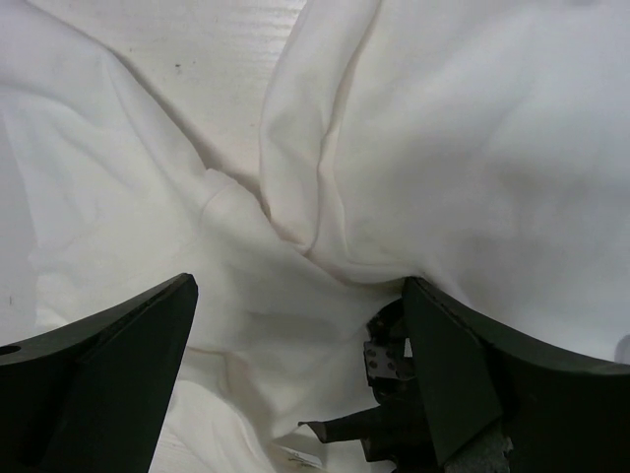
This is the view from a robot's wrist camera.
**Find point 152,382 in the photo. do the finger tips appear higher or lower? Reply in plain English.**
The finger tips are higher in the photo.

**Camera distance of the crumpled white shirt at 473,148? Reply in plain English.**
14.9 cm from the camera.

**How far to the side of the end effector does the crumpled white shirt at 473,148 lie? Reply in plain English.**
Roughly 6.8 cm right for the crumpled white shirt at 473,148.

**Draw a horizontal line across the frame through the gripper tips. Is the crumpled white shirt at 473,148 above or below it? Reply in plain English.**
In the frame, the crumpled white shirt at 473,148 is above the gripper tips.

